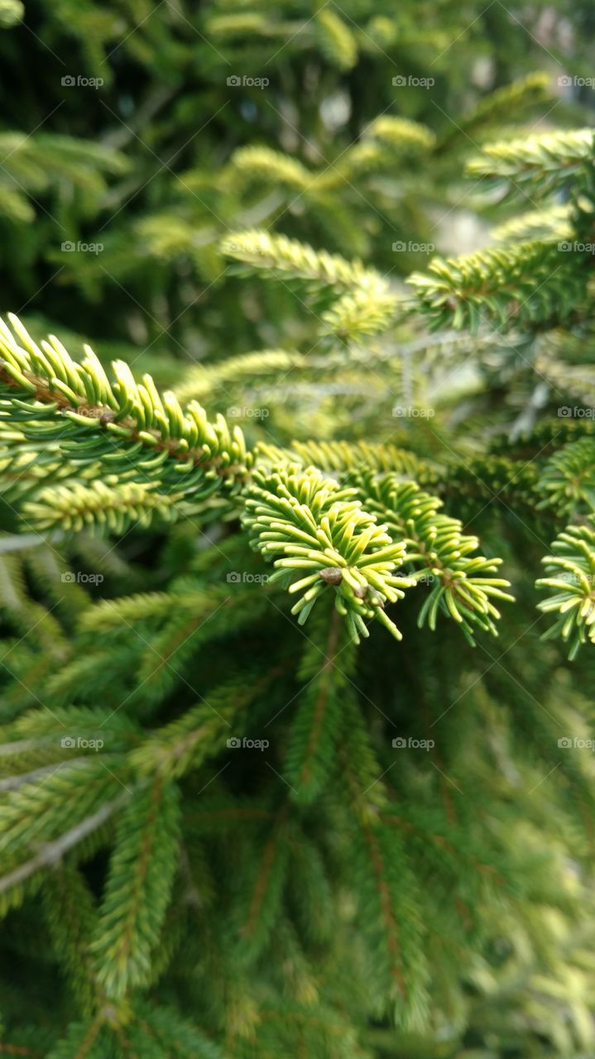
* **the pine sprig seen at (324, 547) camera distance:** 0.158 metres
* **camera-to-point at (337, 558) distance:** 0.155 metres
* **the point at (448, 313) depth value:** 0.213 metres
* **camera-to-point at (232, 448) distance:** 0.188 metres
* **the point at (474, 292) z-depth:** 0.216 metres
* **true distance the point at (448, 313) to the pine sprig seen at (324, 547):** 0.091 metres
